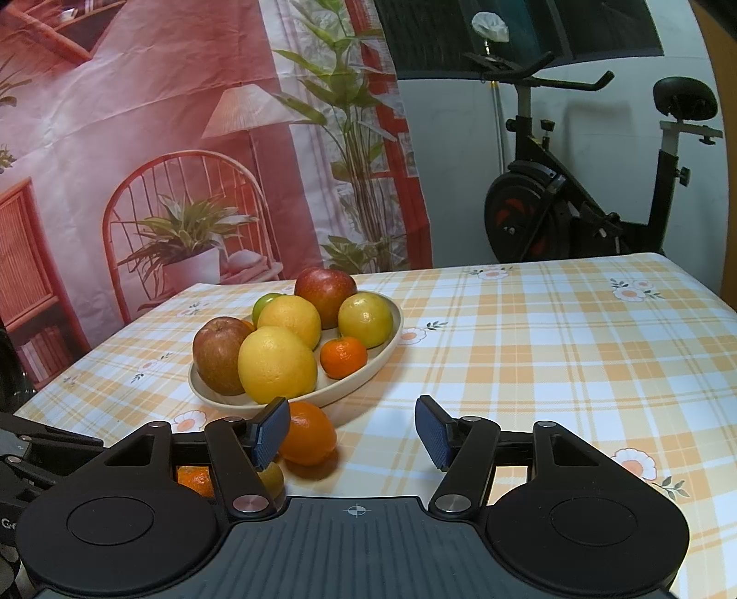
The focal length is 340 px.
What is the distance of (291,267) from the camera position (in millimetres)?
882

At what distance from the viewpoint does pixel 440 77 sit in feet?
4.081

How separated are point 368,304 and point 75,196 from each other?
72.6 centimetres

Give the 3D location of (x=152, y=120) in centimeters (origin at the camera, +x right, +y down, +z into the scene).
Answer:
(-45.3, -45.7, 58.3)

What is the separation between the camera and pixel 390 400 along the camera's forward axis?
23.3cm

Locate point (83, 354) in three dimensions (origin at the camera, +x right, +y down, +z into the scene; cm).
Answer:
(-64.3, 7.6, 63.3)

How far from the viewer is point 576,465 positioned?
66 mm

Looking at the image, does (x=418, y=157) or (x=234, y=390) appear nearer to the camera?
(x=234, y=390)

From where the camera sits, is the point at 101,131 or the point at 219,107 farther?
the point at 219,107

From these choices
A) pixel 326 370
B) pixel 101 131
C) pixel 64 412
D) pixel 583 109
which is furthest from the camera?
pixel 583 109

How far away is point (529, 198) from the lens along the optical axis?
108.4cm

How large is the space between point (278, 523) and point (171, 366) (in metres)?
0.371

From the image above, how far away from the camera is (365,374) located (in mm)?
230

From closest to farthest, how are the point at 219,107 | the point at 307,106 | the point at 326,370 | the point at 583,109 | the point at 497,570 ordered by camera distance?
the point at 497,570, the point at 326,370, the point at 219,107, the point at 307,106, the point at 583,109

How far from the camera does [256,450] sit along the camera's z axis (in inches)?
3.77

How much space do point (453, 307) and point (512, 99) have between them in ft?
4.981

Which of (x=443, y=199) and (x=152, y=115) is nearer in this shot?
(x=152, y=115)

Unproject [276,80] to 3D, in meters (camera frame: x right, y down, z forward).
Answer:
(-0.192, -0.612, 0.700)

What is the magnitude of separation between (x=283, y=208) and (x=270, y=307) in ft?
1.992

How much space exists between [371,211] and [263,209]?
1.035ft

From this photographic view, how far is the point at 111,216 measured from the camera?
602 mm

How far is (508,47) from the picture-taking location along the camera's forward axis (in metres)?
1.139

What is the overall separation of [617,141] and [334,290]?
128.6 centimetres
